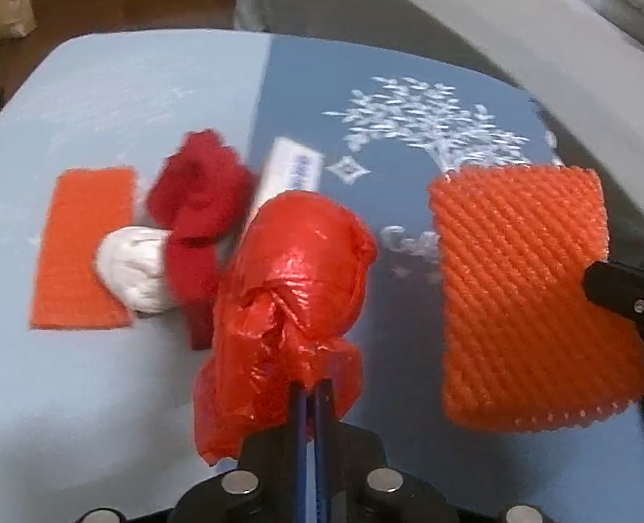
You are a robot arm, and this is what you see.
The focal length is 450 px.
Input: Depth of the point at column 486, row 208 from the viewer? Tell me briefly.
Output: The z-distance from the camera to the point at column 486, row 208 is 22.2 cm.
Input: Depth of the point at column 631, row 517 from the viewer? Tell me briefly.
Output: The z-distance from the camera to the point at column 631, row 517 is 21.0 cm.
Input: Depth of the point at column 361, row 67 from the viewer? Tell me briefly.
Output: The z-distance from the camera to the point at column 361, row 67 is 46.1 cm.
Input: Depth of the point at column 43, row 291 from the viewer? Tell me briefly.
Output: The z-distance from the camera to the point at column 43, row 291 is 23.7 cm.
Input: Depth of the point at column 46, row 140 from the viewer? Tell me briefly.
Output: The z-distance from the camera to the point at column 46, row 140 is 33.3 cm.
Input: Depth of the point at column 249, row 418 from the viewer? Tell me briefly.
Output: The z-distance from the camera to the point at column 249, row 418 is 11.3 cm.
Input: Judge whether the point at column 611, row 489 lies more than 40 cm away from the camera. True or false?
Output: false
